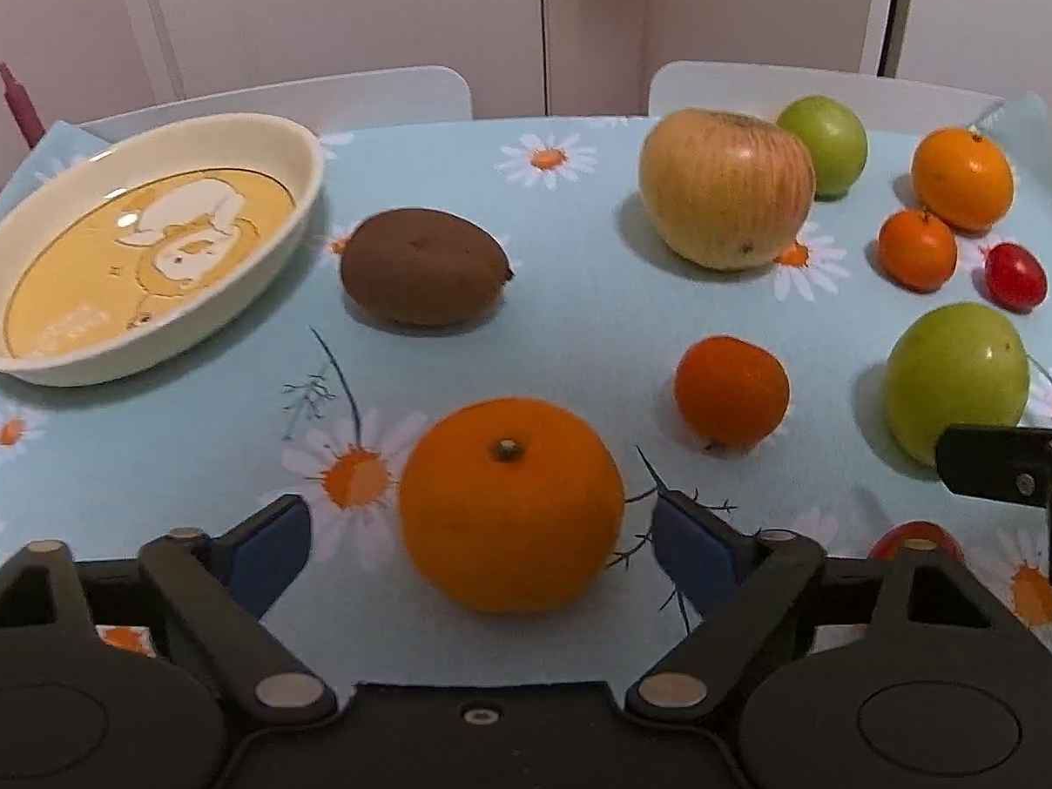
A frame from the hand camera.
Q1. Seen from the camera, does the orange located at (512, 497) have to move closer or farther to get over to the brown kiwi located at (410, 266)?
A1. farther

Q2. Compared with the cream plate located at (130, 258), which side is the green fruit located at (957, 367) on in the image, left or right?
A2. right

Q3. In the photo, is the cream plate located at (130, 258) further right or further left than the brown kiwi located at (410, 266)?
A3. left

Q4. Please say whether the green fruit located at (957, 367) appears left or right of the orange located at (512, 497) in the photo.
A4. right

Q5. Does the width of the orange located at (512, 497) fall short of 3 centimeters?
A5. no

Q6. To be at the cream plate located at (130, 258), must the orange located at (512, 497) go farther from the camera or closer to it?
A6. farther

